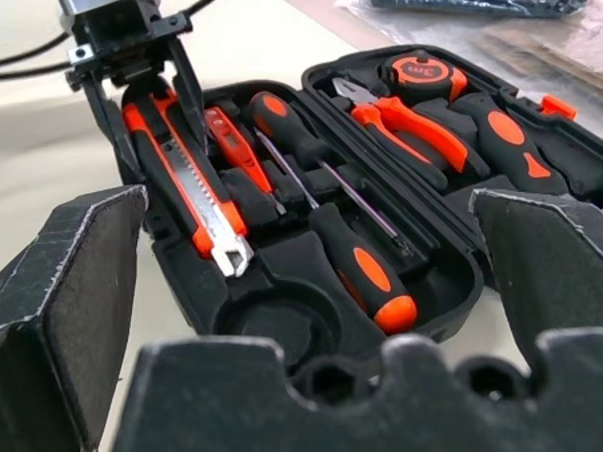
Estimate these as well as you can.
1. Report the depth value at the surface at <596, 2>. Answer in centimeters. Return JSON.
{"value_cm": 55.9}
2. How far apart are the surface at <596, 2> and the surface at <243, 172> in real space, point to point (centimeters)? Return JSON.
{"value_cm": 47.0}
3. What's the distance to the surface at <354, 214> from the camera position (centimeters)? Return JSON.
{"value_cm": 31.6}
